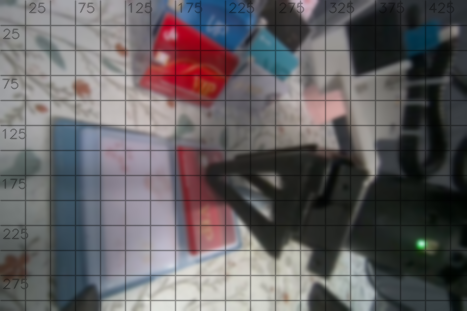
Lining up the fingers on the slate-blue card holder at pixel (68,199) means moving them 8.2 cm left and 1.7 cm up.
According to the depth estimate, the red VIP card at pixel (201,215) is 18.4 cm from the camera.
